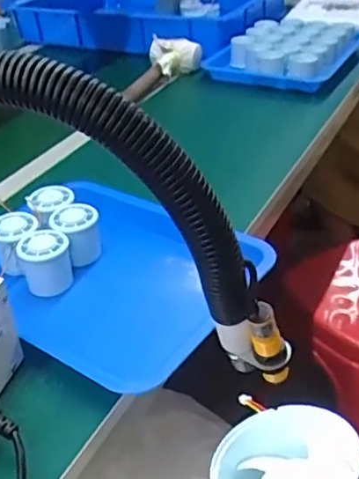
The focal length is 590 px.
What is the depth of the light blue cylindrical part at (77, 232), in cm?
70.6
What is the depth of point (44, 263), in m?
0.641
